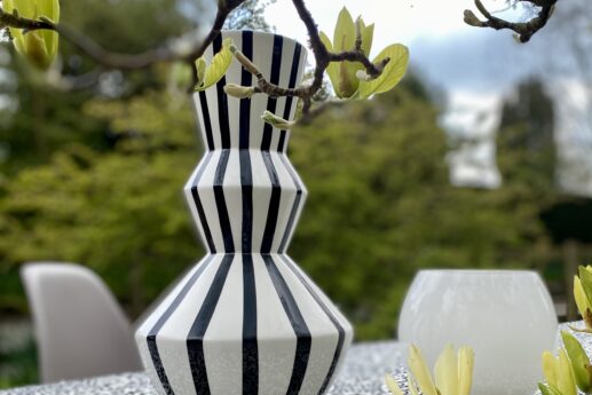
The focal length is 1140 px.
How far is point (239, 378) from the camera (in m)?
0.937
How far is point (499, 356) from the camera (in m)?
1.002
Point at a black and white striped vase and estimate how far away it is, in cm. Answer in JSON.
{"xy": [246, 268], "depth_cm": 96.9}
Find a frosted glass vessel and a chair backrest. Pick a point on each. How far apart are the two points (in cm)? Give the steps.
Frosted glass vessel: pixel (484, 326), depth ≈ 100.2 cm
Chair backrest: pixel (77, 323), depth ≈ 183.0 cm
Gap in the image plane ≈ 55.1 cm
Depth gap = 183.0 − 100.2 = 82.8 cm
Distance = √(gap in the image plane² + depth gap²) = √(55.1² + 82.8²) = 99.5 cm
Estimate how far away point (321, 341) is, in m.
0.953
